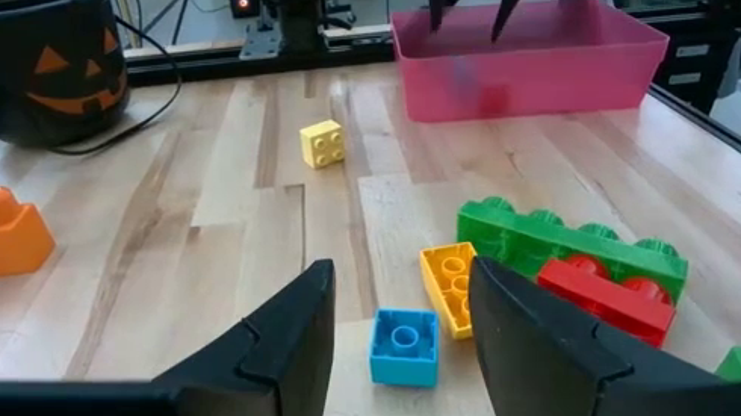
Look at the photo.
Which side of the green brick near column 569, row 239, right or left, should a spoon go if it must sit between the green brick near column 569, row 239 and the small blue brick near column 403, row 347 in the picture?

left

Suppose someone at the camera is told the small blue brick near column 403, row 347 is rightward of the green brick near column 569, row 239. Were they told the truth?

no

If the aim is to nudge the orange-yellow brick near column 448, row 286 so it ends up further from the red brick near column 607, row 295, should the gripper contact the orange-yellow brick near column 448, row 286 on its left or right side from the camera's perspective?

right

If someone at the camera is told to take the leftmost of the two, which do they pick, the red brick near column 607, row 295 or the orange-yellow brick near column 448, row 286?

the orange-yellow brick

